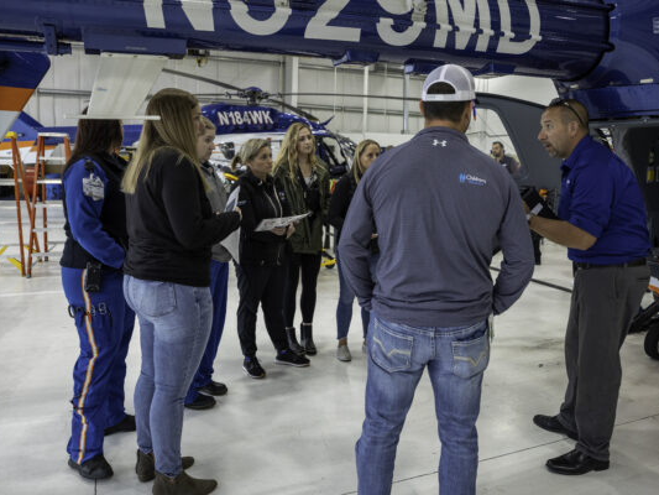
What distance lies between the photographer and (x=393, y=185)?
5.56ft

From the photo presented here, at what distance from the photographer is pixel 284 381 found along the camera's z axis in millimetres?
3655

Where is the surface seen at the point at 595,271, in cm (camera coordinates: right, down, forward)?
(120, 11, 254)

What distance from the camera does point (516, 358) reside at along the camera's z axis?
4160 millimetres

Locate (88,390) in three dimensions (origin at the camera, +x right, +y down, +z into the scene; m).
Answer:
(-1.04, 0.61, 2.41)

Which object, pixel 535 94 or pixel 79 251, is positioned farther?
pixel 535 94

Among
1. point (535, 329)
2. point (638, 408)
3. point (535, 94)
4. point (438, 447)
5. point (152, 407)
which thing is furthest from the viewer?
point (535, 94)

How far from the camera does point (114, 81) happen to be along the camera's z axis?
2.08 meters

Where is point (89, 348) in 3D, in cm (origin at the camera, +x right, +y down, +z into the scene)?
(-104, 44, 242)

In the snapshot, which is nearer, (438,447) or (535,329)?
(438,447)

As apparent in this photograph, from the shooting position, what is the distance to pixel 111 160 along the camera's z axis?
95.6 inches

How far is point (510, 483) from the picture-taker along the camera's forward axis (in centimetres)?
249

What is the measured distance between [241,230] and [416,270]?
6.43ft

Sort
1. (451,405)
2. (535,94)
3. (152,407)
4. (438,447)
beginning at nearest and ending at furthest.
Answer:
(451,405) < (152,407) < (438,447) < (535,94)

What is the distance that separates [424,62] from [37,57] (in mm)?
1743

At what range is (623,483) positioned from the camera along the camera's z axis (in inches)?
98.6

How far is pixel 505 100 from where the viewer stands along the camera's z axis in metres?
3.31

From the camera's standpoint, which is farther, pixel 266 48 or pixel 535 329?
pixel 535 329

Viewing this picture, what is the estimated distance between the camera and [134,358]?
4.04 meters

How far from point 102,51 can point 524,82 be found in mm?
18659

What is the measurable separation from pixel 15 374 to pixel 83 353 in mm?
1622

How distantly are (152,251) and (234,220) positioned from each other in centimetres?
36

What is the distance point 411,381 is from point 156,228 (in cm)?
103
